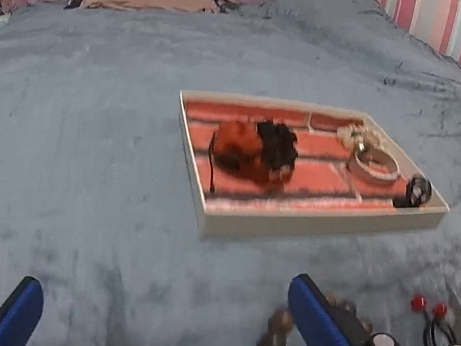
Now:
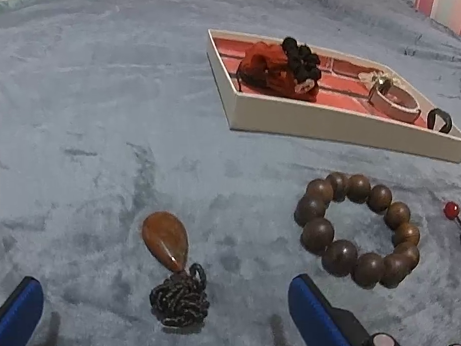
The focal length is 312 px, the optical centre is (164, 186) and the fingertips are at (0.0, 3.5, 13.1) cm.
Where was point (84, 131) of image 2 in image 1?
[50, 237]
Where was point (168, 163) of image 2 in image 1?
[137, 291]
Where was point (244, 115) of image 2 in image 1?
[214, 227]
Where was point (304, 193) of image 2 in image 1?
[267, 326]
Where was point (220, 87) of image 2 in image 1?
[191, 175]
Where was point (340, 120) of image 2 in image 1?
[312, 221]
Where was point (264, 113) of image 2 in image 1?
[235, 222]
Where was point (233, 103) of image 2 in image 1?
[202, 215]
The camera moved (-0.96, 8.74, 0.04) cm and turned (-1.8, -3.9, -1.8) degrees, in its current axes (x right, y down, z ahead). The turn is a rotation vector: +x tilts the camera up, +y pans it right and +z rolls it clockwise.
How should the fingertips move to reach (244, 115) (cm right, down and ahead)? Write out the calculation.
Same point in image 1: (214, 227)
Lens distortion: small
Corrected for the turn = (214, 227) rotated by (1.8, 3.9, 1.8) degrees = (235, 219)
Shift in y = 219 - 115 = 104 px
Pixels from centre = 219 - 186 = 33 px
Depth = (focal length * move down - pixels from centre * move ahead) / shift = (312 * 8.74 - 33 * 0.04) / 104 = (2726.88 - 1.32) / 104 = 2725.56 / 104 = 26.2 cm
Right of the camera ≈ 7.1 cm
Down from the camera ≈ -6.2 cm
Offset = (right, down, depth) - fingertips = (7.1, -6.2, 26.2) - (0.0, 3.5, 13.1) = (7.1, -9.7, 13.1) cm
Is that point where the fingertips would close? no
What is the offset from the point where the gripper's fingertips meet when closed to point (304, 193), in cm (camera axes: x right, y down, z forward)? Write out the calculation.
Same point in image 1: (267, 326)
Lens distortion: too large to triangulate
Depth ≈ 19.2 cm
Right of the camera ≈ 9.3 cm
Down from the camera ≈ 0.5 cm
Offset = (right, down, depth) - fingertips = (9.3, 0.5, 19.2) - (0.0, 3.5, 13.1) = (9.3, -3.0, 6.1) cm
Is that point where the fingertips would close? no
